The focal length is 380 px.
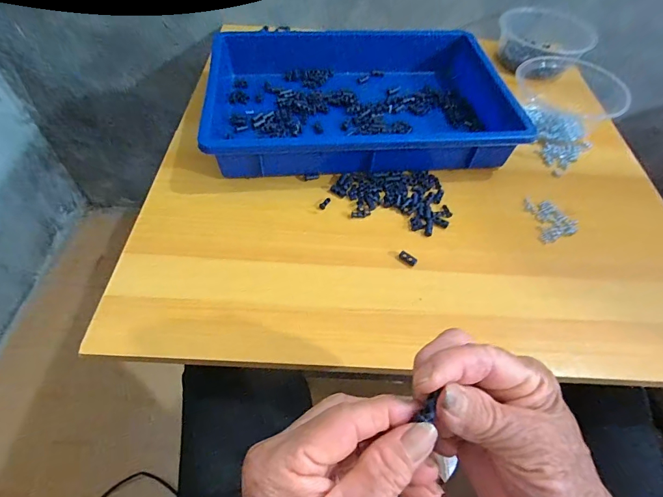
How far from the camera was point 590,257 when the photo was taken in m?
0.387

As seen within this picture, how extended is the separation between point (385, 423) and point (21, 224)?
95.6 centimetres

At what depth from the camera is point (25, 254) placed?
836mm

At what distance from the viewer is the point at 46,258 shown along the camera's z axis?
0.899 metres

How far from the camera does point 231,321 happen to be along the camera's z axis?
333 mm

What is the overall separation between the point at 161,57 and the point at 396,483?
2.622 ft

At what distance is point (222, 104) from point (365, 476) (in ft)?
1.427

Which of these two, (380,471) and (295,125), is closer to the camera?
(380,471)

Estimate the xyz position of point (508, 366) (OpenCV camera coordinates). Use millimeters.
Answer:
(92, 62, 196)

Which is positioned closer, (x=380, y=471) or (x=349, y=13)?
(x=380, y=471)

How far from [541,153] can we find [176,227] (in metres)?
0.453

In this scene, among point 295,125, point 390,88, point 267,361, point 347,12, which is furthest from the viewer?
point 347,12

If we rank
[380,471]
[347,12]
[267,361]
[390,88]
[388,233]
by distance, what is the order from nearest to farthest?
[380,471] < [267,361] < [388,233] < [390,88] < [347,12]

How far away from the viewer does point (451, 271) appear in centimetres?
37.3

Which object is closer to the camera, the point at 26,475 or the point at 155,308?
the point at 155,308

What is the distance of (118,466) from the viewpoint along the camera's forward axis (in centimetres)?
70.4

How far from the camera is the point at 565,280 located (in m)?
0.376

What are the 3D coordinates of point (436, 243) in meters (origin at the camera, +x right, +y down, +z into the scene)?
(0.111, -0.005, 0.396)

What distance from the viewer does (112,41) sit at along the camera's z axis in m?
0.700

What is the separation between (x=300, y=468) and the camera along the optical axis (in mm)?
164

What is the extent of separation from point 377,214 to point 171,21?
0.559m

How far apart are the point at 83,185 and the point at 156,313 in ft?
2.791

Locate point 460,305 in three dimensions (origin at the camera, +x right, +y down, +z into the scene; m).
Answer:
(0.122, 0.054, 0.356)
